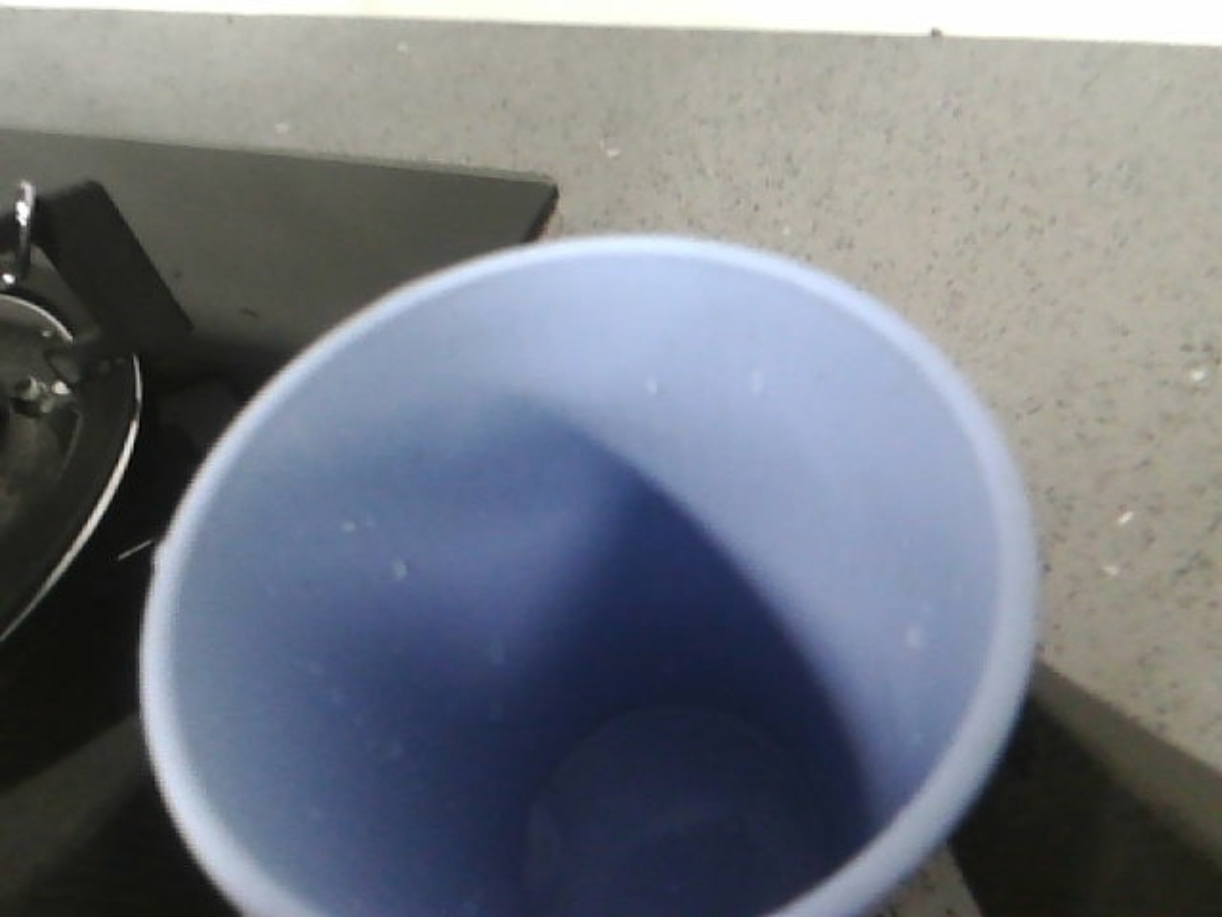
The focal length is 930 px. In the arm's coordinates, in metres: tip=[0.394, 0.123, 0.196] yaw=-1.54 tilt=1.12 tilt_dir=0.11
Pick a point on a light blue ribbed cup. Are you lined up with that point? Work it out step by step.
Light blue ribbed cup: pixel (600, 587)
Going straight down, the gripper lands at: (690, 873)
Offset right in the picture ~ -0.005 m
Offset up in the picture ~ 0.026 m
Picture right, in the arm's axes = (cos(yaw), sin(yaw)) = (cos(-1.54), sin(-1.54)) = (0.031, -1.000)
Picture up, in the arm's axes = (-sin(yaw), cos(yaw)) = (1.000, 0.031)
Move = offset right * picture right + offset up * picture up = -0.005 * (0.031, -1.000) + 0.026 * (1.000, 0.031) = (0.026, 0.006) m
New position = tip + move = (0.394, 0.123) + (0.026, 0.006) = (0.420, 0.129) m
Distance to move = sqrt(0.026**2 + 0.006**2) = 0.027 m
Lined up (within 0.02 m)? 0.027 >= 0.02, so no
